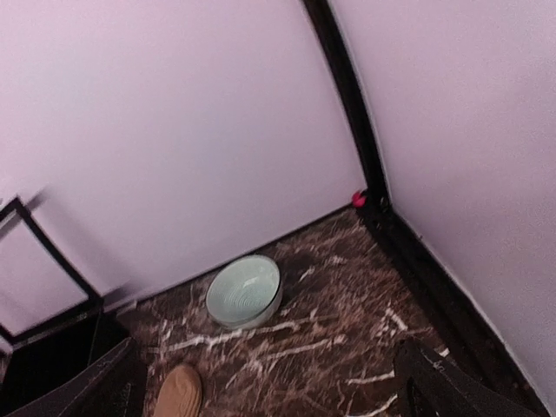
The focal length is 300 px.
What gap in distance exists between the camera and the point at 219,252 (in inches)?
21.16

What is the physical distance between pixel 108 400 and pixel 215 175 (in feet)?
1.336

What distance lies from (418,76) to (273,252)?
0.355 meters

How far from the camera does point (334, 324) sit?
1.145 ft

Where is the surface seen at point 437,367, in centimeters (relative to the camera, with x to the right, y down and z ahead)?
(4.9, 4.6, 6.9)

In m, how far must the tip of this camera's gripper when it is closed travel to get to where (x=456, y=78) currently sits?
0.241

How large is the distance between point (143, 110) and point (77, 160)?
5.27 inches

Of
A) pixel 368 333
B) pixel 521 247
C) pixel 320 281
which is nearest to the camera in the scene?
pixel 521 247

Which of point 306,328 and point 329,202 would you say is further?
point 329,202

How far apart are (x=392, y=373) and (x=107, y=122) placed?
0.487 metres

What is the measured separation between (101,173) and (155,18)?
0.243m

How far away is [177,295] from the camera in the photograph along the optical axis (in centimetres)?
51.6

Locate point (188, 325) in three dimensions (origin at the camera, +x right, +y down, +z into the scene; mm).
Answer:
(-133, 189, 448)

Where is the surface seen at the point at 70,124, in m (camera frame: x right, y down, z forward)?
(-0.293, -0.124, 0.360)

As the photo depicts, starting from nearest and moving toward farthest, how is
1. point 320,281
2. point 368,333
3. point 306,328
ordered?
1. point 368,333
2. point 306,328
3. point 320,281

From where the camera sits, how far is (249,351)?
14.50 inches

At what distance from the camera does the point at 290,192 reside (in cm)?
50.7

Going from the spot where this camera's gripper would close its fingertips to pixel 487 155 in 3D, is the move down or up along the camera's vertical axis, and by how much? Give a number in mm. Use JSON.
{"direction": "up", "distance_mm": 97}

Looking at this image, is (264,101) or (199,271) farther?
(199,271)

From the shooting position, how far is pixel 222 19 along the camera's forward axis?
0.342 m

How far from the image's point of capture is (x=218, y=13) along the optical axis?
336 mm

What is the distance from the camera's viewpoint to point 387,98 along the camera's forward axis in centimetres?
33.9

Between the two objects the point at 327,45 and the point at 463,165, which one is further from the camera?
the point at 327,45

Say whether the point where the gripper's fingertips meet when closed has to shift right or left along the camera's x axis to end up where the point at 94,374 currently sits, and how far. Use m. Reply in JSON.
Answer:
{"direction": "left", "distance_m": 0.051}

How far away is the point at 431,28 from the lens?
18.7 centimetres

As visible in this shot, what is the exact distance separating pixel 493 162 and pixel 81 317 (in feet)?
2.103

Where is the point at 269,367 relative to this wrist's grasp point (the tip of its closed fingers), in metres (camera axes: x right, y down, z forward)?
(0.000, 0.147, 0.244)
